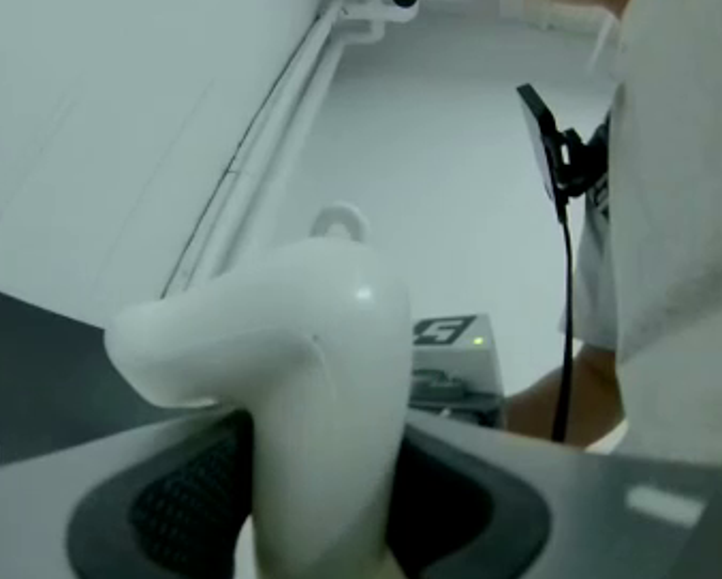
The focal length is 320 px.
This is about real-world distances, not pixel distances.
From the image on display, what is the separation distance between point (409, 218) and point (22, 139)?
3.778 ft

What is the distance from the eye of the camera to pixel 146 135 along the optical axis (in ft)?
1.935

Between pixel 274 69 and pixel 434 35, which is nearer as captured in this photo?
pixel 274 69

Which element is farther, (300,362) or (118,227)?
(118,227)

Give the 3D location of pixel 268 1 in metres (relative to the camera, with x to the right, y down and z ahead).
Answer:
(-0.285, -1.017, 0.838)

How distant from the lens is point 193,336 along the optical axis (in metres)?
0.080

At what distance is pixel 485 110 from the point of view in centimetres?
140.5

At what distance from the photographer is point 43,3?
0.803 feet

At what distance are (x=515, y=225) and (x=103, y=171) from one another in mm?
1318

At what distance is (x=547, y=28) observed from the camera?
67.27 inches

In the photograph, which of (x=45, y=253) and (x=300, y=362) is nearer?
(x=300, y=362)

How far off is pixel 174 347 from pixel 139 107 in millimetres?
767

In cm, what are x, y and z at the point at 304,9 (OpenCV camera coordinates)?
(-19.5, -121.2, 107.9)

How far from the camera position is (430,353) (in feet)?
0.710

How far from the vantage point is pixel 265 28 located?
0.883 meters

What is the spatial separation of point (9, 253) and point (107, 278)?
24.6cm

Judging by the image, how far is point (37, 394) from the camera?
0.923 feet

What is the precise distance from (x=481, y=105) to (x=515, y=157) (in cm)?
34.5

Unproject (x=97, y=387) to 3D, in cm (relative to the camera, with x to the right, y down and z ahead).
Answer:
(-38.1, 16.0, 37.5)

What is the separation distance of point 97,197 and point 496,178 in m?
1.369

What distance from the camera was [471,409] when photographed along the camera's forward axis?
19.9 centimetres

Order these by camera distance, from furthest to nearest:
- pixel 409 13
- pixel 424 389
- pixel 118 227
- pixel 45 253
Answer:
1. pixel 409 13
2. pixel 118 227
3. pixel 45 253
4. pixel 424 389

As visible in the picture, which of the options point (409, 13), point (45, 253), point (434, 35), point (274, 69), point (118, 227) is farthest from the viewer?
point (434, 35)
